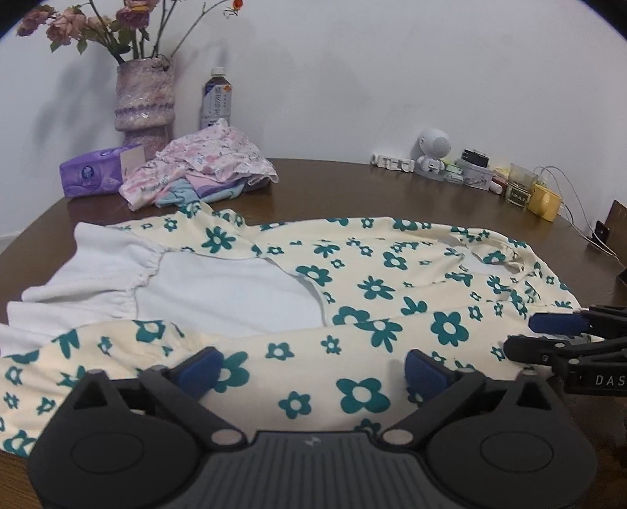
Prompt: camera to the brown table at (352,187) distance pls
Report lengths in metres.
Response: 0.482 m or so.

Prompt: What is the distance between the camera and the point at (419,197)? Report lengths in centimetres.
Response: 49.5 cm.

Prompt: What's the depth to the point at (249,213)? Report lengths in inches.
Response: Its depth is about 13.5 in.

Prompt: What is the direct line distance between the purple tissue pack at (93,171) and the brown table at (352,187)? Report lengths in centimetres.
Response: About 44.3 cm, straight-line.

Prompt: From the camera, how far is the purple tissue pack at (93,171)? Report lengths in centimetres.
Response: Estimated at 34.4 cm.

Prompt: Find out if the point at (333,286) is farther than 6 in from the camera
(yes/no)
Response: yes

